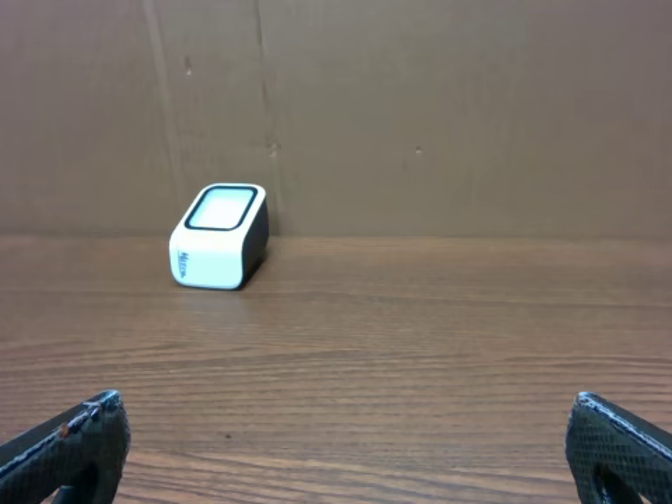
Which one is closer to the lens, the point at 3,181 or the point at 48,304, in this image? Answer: The point at 48,304 is closest.
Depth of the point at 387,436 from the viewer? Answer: It's 32.0 centimeters away.
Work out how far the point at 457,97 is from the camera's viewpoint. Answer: 55.7 centimeters.
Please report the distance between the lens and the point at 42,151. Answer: About 65.9 centimeters.
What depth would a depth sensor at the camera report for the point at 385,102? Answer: It's roughly 57.1 centimeters from the lens.
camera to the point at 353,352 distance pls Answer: Estimated at 40.9 centimeters.
